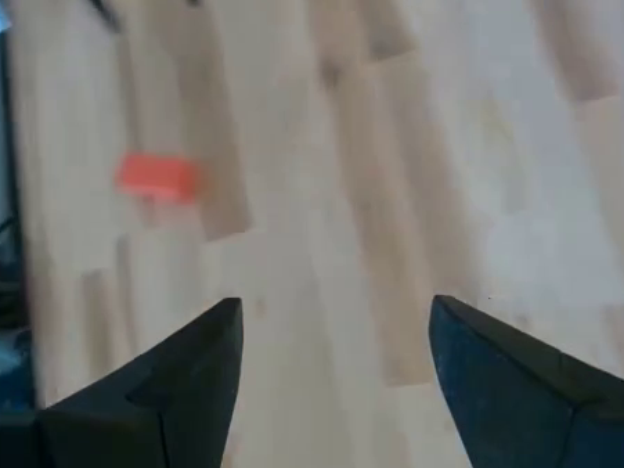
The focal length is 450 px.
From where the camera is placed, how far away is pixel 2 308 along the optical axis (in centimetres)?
38.7

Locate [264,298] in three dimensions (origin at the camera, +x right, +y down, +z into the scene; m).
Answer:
(-0.040, 0.054, 0.372)

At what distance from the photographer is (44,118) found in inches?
17.92

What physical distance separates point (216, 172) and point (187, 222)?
52 mm

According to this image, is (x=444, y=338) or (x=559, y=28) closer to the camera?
(x=444, y=338)

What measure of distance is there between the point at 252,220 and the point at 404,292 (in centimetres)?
14.0

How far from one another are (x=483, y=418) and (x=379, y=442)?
0.281m

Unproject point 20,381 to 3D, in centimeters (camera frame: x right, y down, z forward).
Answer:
(-27.9, 14.1, 41.1)

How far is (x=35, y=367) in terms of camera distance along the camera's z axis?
1.344 ft

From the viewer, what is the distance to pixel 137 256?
1.326ft

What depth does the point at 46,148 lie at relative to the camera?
1.470 ft

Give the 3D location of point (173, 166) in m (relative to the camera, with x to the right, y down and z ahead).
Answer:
(-0.119, -0.057, 0.380)

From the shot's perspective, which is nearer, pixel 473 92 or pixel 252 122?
pixel 473 92

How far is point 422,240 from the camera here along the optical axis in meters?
0.352

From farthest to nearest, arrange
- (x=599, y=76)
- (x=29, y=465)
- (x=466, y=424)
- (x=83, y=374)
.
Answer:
1. (x=83, y=374)
2. (x=599, y=76)
3. (x=466, y=424)
4. (x=29, y=465)

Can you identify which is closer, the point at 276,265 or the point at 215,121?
the point at 276,265

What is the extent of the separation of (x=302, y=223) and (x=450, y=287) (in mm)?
127

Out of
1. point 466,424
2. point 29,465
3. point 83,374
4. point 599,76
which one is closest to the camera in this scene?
point 29,465

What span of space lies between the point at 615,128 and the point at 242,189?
0.955 ft

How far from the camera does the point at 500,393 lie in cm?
7.5

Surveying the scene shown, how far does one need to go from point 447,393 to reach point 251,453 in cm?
30.4

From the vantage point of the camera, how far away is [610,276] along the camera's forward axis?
31.9cm

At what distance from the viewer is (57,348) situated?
0.408 m
